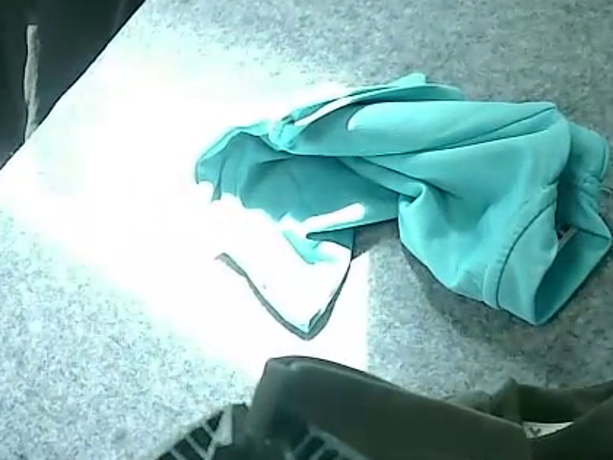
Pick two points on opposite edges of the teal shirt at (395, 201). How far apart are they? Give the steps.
Physical span: about 18.5 cm
Opposite edges: (238, 208), (598, 194)
Apparent span = sqrt((598 - 238)^2 + (208 - 194)^2) = 360 px
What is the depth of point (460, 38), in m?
0.403
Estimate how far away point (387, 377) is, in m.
0.331
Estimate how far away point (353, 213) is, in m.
0.351
